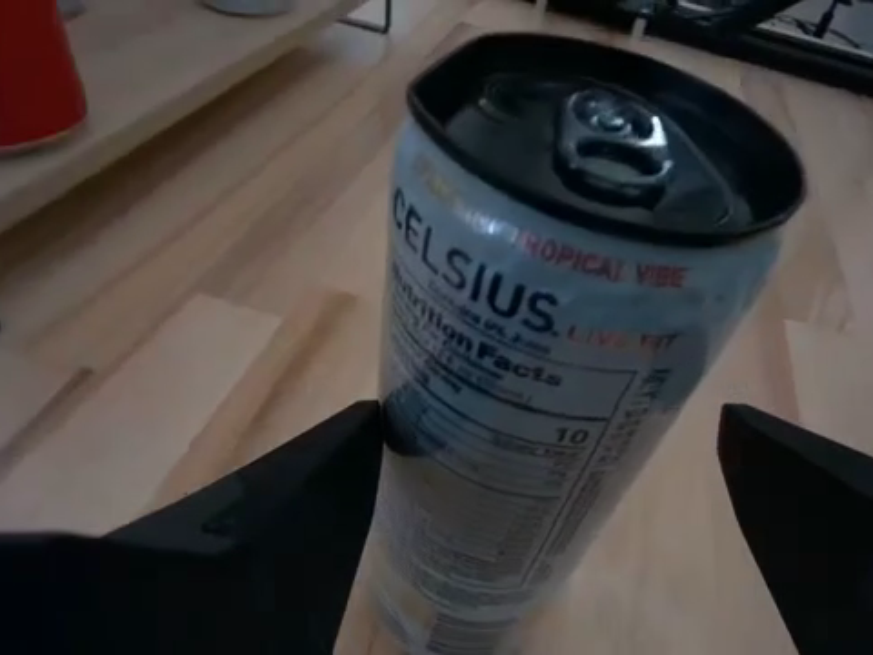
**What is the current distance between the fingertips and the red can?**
My estimate: 9.4 inches.

